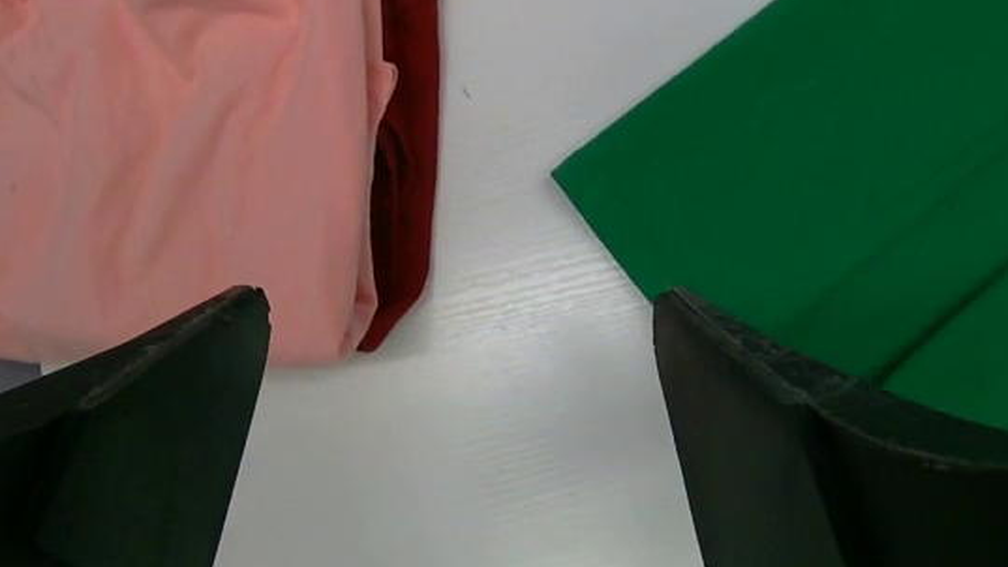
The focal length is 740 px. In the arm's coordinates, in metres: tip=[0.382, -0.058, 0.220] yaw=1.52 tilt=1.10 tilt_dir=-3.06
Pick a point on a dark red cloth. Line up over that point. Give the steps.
Dark red cloth: pixel (406, 136)
Spot straight below the gripper: (583, 336)
Offset right in the picture ≈ -0.083 m
Offset up in the picture ≈ 0.099 m
Picture right, in the arm's axes = (cos(yaw), sin(yaw)) = (cos(1.52), sin(1.52)) = (0.051, 0.999)
Picture up, in the arm's axes = (-sin(yaw), cos(yaw)) = (-0.999, 0.051)
Move = offset right × picture right + offset up × picture up = -0.083 × (0.051, 0.999) + 0.099 × (-0.999, 0.051) = (-0.103, -0.078) m
New position = tip + move = (0.382, -0.058) + (-0.103, -0.078) = (0.279, -0.136) m
Distance to move = √((-0.103)² + (-0.078)²) = 0.129 m
Lined up already (within 0.02 m)? 0.129 ≥ 0.02, so no
